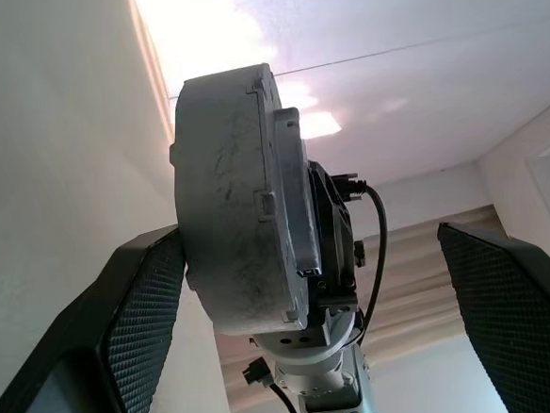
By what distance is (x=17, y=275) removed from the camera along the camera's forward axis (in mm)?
162

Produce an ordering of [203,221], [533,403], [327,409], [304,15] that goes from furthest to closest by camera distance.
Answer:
[304,15], [327,409], [203,221], [533,403]

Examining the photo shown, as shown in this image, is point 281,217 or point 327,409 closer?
point 281,217

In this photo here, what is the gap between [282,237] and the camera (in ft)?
0.307

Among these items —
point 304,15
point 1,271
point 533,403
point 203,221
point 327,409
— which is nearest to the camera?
point 533,403

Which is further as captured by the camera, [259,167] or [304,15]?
[304,15]

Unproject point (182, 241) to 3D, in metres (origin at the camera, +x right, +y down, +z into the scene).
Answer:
(-0.023, 0.009, 0.093)

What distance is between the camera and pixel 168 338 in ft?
0.275

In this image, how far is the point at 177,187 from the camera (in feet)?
0.307

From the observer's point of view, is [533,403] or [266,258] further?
[266,258]

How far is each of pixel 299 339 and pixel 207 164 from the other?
140mm

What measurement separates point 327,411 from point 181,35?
0.693 metres

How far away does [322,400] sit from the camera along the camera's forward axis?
0.892 ft

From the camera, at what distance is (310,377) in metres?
0.245

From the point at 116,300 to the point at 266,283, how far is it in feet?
0.136

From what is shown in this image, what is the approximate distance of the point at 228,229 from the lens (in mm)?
92

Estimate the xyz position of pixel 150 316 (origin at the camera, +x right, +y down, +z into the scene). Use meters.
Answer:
(-0.025, 0.022, 0.074)

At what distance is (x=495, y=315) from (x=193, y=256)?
0.230ft

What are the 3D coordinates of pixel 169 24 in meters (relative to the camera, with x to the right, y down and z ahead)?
(-0.198, -0.343, 0.687)

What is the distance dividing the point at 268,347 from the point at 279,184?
0.472 feet

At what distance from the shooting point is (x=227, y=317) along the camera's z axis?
0.103m

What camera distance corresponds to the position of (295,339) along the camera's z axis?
0.668 feet
